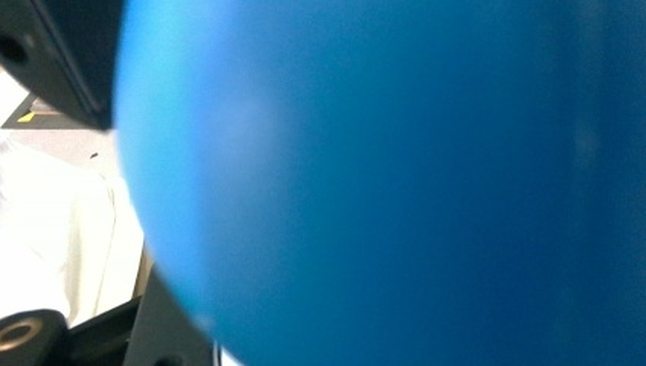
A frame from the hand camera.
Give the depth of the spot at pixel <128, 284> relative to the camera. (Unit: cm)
Looks like 31.0 cm.

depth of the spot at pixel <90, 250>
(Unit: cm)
That's 29.3 cm.

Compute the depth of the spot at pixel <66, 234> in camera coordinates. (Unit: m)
Estimated at 0.284 m.

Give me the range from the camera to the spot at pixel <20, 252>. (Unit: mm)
249 mm.

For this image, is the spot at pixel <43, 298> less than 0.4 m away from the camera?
yes

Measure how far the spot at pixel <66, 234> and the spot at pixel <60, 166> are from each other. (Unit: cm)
roughly 8.5 cm

